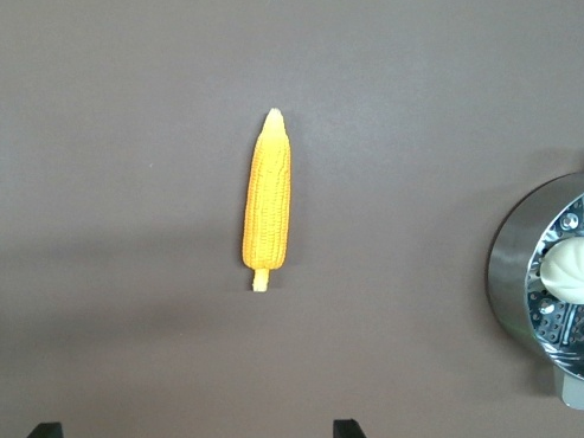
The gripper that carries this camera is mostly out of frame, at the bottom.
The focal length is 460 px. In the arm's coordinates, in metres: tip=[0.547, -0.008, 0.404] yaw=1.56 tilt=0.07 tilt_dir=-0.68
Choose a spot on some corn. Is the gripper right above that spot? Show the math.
Corn: at (268, 204)
Going straight down, the gripper lands at: (233, 251)
Offset right in the image ≈ 0.041 m
Offset up in the image ≈ 0.058 m
Image right, in the arm's axes = (cos(yaw), sin(yaw)) = (cos(1.56), sin(1.56)) = (0.011, 1.000)
Image up, in the arm's axes = (-sin(yaw), cos(yaw)) = (-1.000, 0.011)
Move = offset right * image right + offset up * image up = 0.041 * (0.011, 1.000) + 0.058 * (-1.000, 0.011) = (-0.058, 0.042) m
Goal = tip + move = (0.547, -0.008) + (-0.058, 0.042) = (0.489, 0.034) m
Distance to move = sqrt((-0.058)^2 + 0.042^2) = 0.072 m
Lined up (within 0.02 m)? 0.072 >= 0.02, so no
